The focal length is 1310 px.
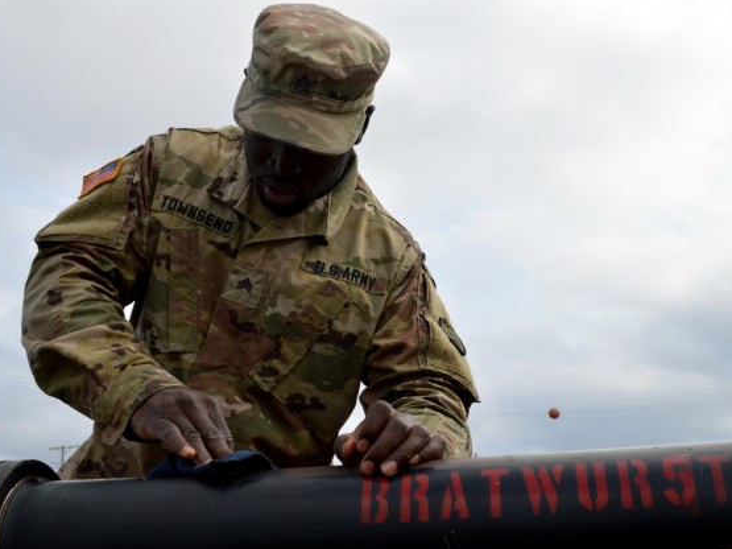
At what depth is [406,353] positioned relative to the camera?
13.1ft

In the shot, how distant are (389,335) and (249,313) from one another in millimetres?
439

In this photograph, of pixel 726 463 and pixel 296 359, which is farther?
pixel 296 359

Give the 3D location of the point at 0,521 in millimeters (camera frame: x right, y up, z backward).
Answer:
(-690, -467, -2463)

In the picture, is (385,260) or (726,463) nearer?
(726,463)

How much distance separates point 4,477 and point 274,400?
5.02 feet

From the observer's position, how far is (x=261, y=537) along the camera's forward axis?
2317 mm

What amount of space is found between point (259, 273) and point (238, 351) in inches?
9.6

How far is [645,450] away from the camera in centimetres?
230

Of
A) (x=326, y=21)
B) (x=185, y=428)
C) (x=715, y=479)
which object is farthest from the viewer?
(x=326, y=21)

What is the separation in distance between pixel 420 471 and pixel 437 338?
163 cm

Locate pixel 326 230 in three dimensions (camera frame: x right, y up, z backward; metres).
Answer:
(-0.12, 0.14, -4.01)

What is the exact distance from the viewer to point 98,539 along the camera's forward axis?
7.82ft

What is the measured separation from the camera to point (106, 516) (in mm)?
2418

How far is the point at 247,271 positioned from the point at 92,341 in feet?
2.34

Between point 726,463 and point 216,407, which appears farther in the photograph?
point 216,407

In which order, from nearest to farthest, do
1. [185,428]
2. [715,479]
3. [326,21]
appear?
1. [715,479]
2. [185,428]
3. [326,21]

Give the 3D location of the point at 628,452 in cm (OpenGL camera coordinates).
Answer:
(46, -31, -230)

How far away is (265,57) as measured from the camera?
3.79 metres

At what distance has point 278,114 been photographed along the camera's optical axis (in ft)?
12.1

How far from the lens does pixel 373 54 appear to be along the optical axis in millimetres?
3920

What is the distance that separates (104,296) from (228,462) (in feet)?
4.34

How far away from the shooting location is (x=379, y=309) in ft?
13.3
